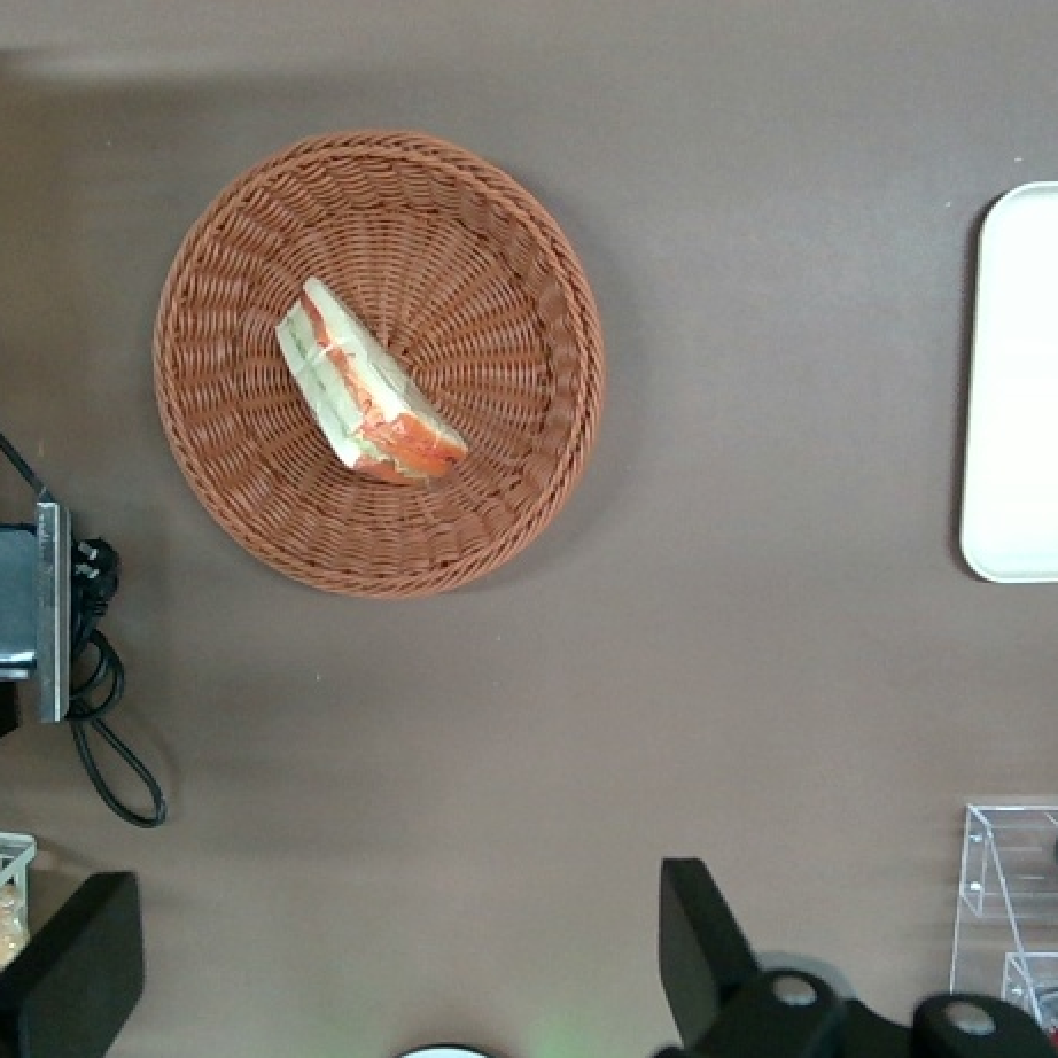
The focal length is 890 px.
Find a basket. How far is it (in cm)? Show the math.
Location: (428, 239)
Edges: (378, 131), (378, 595)
Size in pixels = 595 - 131 = 464 px
True size: about 29.1 cm
Depth = focal length * true size / size in pixels = 890 * 29.1 / 464 = 55.8 cm
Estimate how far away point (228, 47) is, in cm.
58.2
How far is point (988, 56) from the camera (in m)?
0.56
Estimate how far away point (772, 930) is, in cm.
69.5
